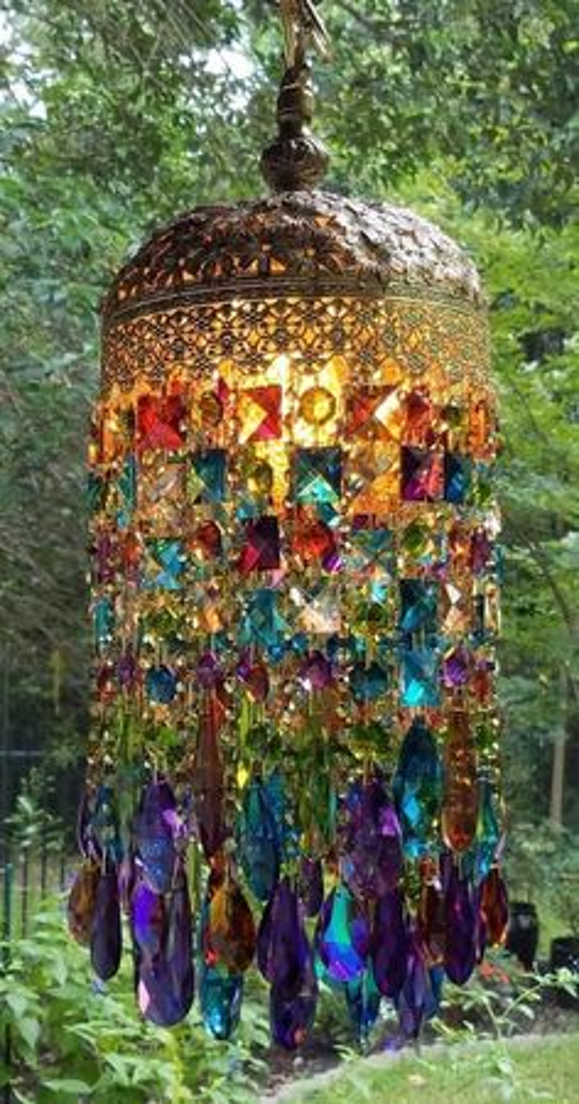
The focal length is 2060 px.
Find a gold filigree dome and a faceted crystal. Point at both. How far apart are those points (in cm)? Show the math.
Gold filigree dome: pixel (290, 256), depth ≈ 92.9 cm
Faceted crystal: pixel (209, 786), depth ≈ 89.3 cm
Difference in the image plane ≈ 23.7 cm
Depth difference = 92.9 - 89.3 = 3.6 cm
Distance = √(difference in the image plane² + depth difference²) = √(23.7² + 3.6²) = 24.0 cm
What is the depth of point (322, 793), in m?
0.886
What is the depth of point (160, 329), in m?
0.947
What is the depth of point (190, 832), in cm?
89.9
